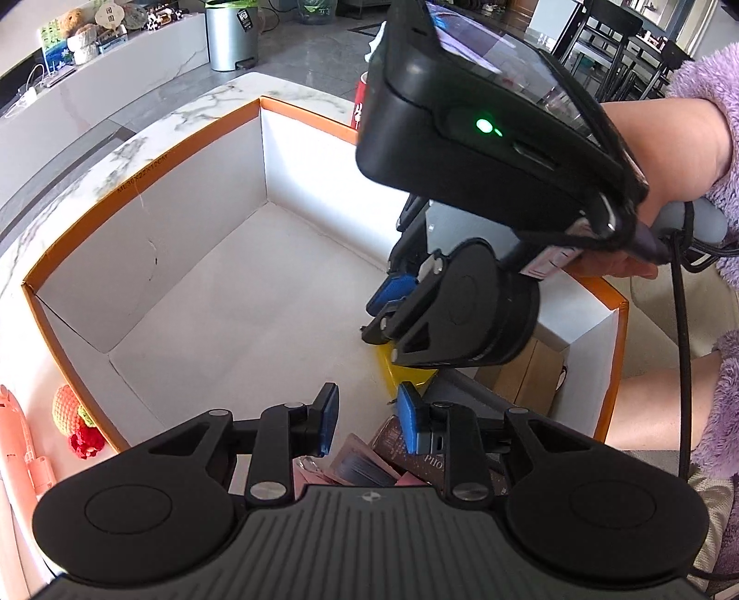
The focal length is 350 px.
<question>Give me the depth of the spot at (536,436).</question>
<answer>7.7 cm</answer>
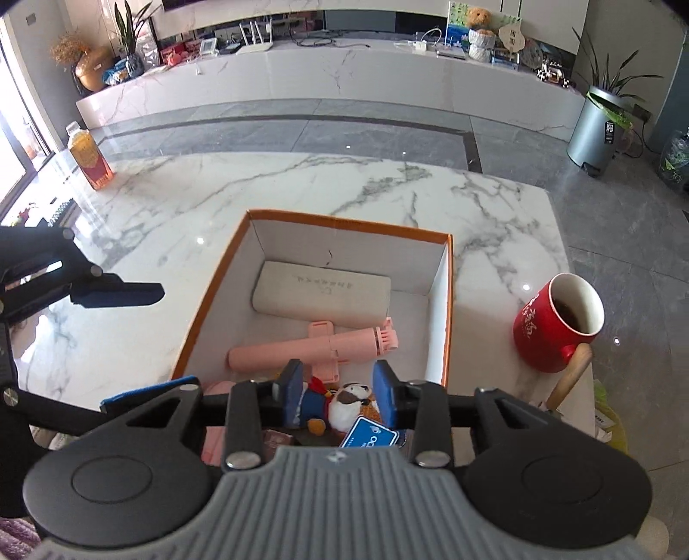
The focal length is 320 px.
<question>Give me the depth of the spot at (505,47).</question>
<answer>112.9 cm</answer>
